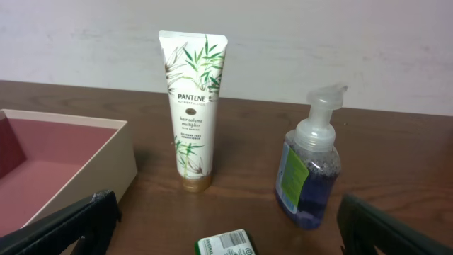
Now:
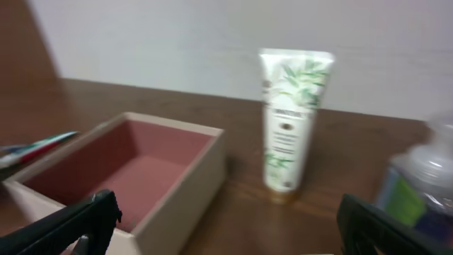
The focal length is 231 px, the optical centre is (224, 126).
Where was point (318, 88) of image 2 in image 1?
[217, 71]
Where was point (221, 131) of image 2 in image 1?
[125, 123]
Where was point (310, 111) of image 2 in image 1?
[211, 94]
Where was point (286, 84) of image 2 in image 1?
[187, 68]
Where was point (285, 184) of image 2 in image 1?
[197, 170]
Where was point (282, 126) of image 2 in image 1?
[187, 111]
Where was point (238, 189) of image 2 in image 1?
[150, 183]
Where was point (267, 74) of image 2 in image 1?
[166, 57]
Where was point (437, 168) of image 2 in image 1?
[315, 136]
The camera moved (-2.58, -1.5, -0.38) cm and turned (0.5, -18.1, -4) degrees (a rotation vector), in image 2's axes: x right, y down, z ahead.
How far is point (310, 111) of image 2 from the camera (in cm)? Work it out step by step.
Match in image 1: (211, 94)
Lens distortion: small
Without the rotation = (211, 94) rotated by (-0.5, 18.1, 4) degrees = (288, 97)
Disparity in x = 288 − 310 = -22 px
Pixels from centre = 288 − 224 = 64 px
Depth = (focal length × move right − pixels from centre × move ahead) ÷ disparity = (231 × (-2.58) − 64 × (-0.38)) ÷ (-22) = (-595.98 − (-24.32)) ÷ (-22) = -571.66 ÷ (-22) = 26.0 cm
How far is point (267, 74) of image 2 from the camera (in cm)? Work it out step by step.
Match in image 1: (166, 57)
Lens distortion: small
Without the rotation = (166, 57) rotated by (-0.5, 18.1, 4) degrees = (245, 60)
Disparity in x = 245 − 267 = -22 px
Pixels from centre = 245 − 224 = 21 px
Depth = (focal length × move right − pixels from centre × move ahead) ÷ disparity = (231 × (-2.58) − 21 × (-0.38)) ÷ (-22) = (-595.98 − (-7.98)) ÷ (-22) = -588 ÷ (-22) = 26.7 cm
